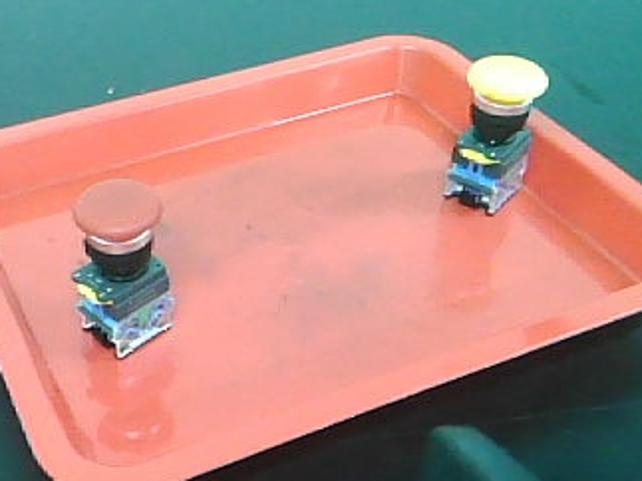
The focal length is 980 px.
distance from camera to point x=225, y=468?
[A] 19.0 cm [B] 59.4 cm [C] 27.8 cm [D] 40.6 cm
D
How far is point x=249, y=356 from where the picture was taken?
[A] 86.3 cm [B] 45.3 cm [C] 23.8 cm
B
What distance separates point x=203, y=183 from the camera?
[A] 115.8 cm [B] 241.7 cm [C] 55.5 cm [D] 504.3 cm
C
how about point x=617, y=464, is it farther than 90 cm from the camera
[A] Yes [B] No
B
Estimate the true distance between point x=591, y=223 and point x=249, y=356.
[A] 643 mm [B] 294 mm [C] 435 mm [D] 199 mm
D
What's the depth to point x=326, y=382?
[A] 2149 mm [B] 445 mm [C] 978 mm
B
